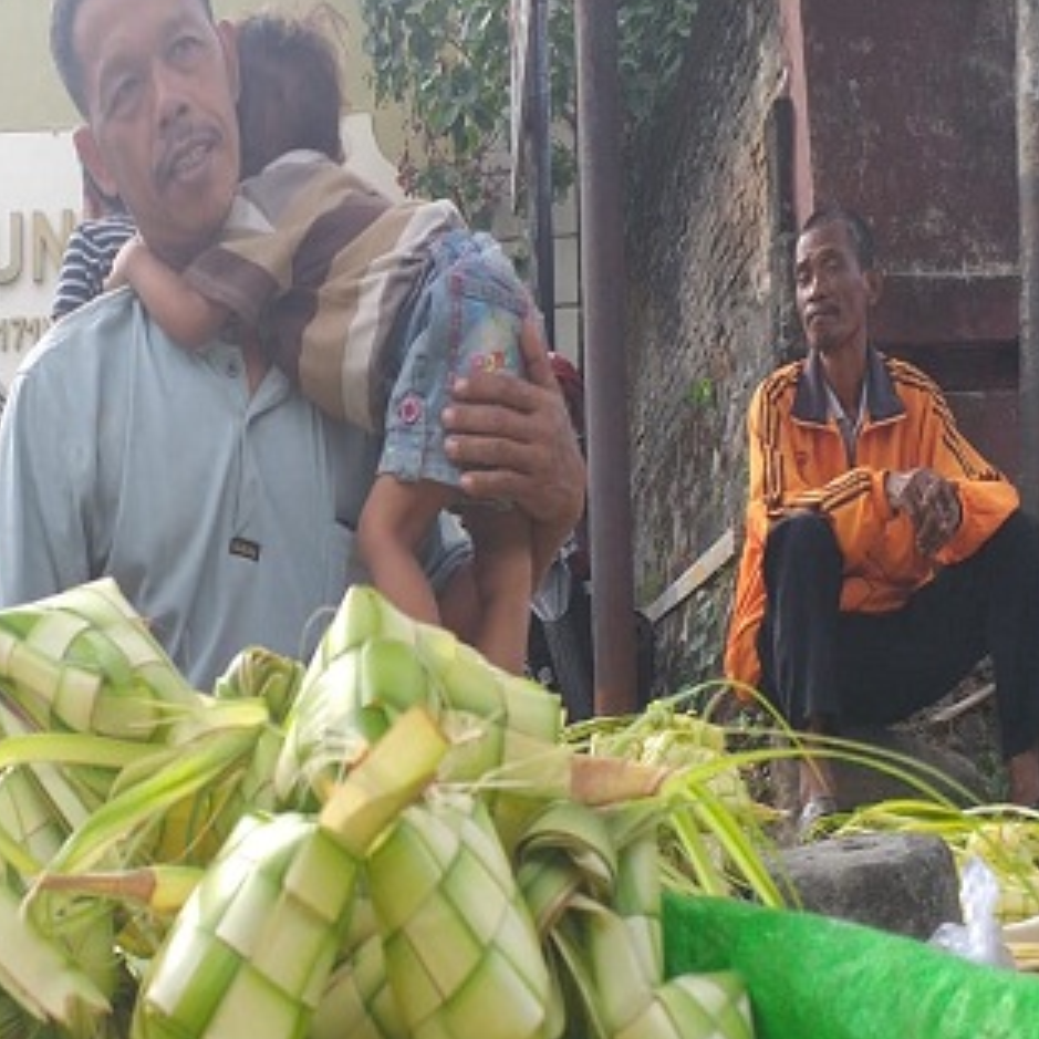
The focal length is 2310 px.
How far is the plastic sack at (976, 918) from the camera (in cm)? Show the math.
Edges: (976, 855), (976, 962)
True size ≈ 8.4 cm
Size in the image = 962 - 855 = 107 px
Distance from the camera = focal length · true size / size in the image = 2310 · 8.4 / 107 = 181.3 cm
